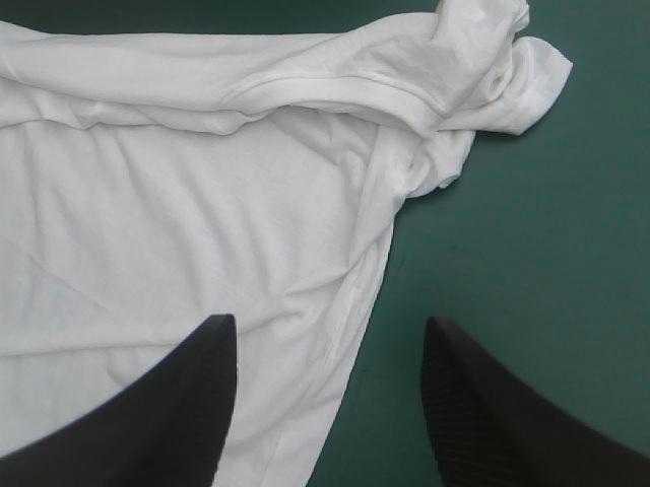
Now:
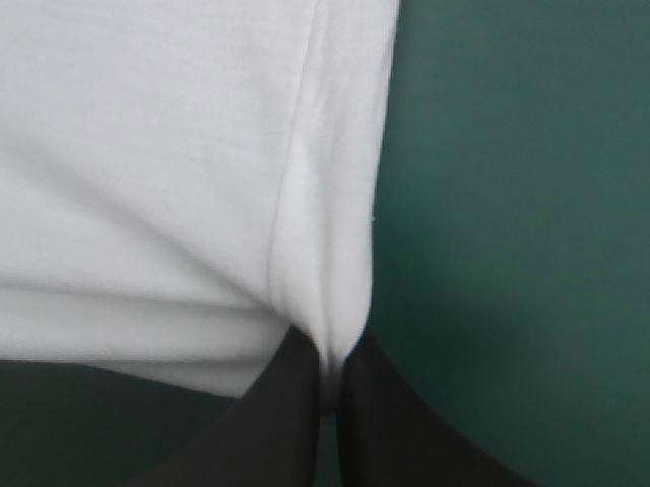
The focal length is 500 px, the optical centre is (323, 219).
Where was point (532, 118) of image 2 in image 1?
[525, 337]
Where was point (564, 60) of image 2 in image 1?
[541, 310]
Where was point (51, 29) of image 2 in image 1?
[288, 269]
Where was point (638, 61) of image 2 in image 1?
[579, 315]
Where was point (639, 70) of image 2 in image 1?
[579, 319]
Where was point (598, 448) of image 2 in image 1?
out of view
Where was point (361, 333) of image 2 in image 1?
on the gripper
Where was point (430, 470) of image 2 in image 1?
on the gripper
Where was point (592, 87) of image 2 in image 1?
[555, 325]
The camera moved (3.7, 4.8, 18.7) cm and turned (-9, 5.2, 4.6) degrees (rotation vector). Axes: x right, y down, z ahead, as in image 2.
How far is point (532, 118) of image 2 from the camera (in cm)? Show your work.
Same point in image 1: (525, 337)
Lens distortion: small
With the camera's turn undone = (525, 337) rotated by (9, -5.2, -4.6) degrees = (475, 240)
Disparity in y = 240 − 118 = 122 px
Pixels from centre = 240 − 219 = 21 px
Depth = (focal length × move down − pixels from centre × move ahead) ÷ disparity = (500 × 4.8 − 21 × 18.7) ÷ 122 = (2400 − 392.7) ÷ 122 = 2007.3 ÷ 122 = 16.5 cm
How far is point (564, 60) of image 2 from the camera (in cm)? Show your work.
Same point in image 1: (541, 310)
Lens distortion: small
With the camera's turn undone = (541, 310) rotated by (9, -5.2, -4.6) degrees = (490, 214)
Disparity in y = 214 − 60 = 154 px
Pixels from centre = 214 − 219 = -5 px
Depth = (focal length × move down − pixels from centre × move ahead) ÷ disparity = (500 × 4.8 − (-5) × 18.7) ÷ 154 = (2400 − (-93.5)) ÷ 154 = 2493.5 ÷ 154 = 16.2 cm
